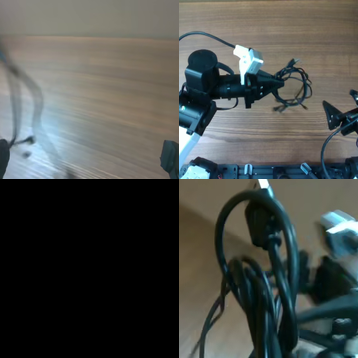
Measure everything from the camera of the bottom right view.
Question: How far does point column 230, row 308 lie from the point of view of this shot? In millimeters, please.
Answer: 629mm

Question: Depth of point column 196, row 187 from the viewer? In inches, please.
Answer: 35.4in

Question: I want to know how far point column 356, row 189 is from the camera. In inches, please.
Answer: 30.8in

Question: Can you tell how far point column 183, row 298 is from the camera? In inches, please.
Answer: 22.7in

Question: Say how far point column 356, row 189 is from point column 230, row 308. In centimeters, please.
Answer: 55.3cm

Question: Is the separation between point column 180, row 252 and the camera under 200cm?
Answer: Yes

